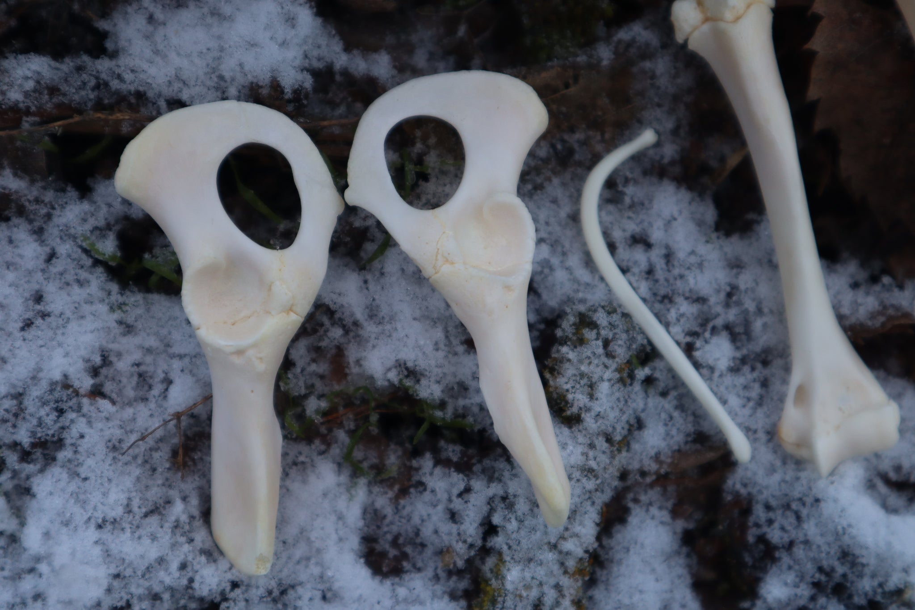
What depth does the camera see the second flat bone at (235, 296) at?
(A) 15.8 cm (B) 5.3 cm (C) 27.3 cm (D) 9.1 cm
A

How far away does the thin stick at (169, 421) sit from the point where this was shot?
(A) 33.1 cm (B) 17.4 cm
B

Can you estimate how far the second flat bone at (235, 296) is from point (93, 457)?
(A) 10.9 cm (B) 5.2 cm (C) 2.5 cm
B

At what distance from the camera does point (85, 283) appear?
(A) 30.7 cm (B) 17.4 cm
B

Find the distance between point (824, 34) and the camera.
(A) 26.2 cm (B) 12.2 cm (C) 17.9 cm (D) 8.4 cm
C

